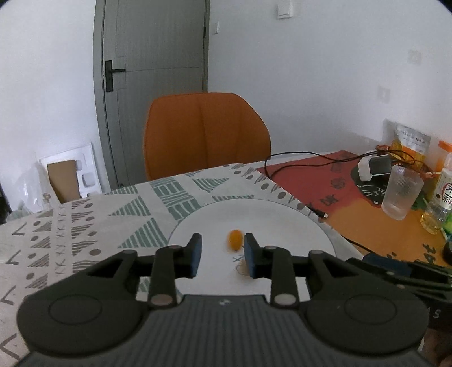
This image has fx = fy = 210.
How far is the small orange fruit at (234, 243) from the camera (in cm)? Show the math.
True size ≈ 3.1 cm
Edge pixels: (233, 251), (236, 229)
Apparent size = √((236 − 233)² + (251 − 229)²) = 22 px
Distance = focal length × true size ÷ apparent size = 210 × 3.1 ÷ 22 = 29.6 cm
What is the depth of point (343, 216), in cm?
36.9
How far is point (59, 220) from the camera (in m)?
0.31
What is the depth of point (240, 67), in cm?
119.1
